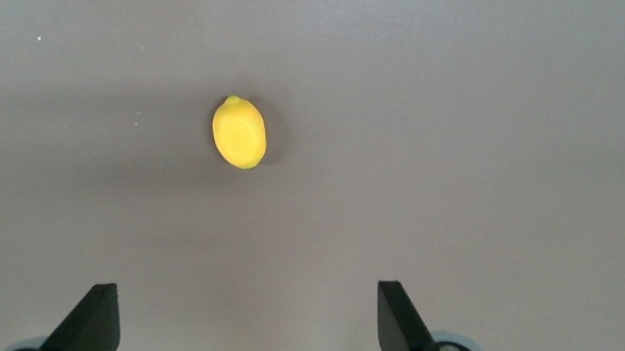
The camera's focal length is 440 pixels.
the lemon left or right of hand: Left.
